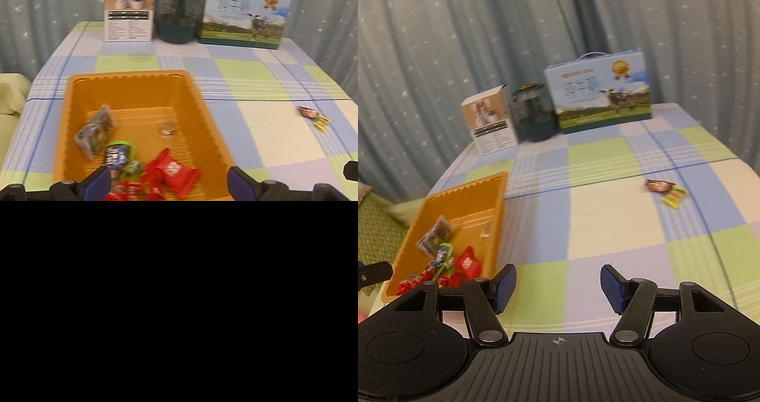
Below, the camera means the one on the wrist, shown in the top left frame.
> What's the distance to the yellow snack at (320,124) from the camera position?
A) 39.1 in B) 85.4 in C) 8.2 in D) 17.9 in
D)
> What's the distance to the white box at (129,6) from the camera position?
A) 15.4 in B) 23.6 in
B)
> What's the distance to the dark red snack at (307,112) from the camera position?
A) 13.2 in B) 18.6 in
B)
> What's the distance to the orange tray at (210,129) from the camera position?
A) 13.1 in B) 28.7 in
A)
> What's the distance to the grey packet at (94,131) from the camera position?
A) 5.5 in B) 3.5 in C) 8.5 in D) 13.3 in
D)
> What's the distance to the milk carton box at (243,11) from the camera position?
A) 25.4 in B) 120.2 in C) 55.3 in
A)
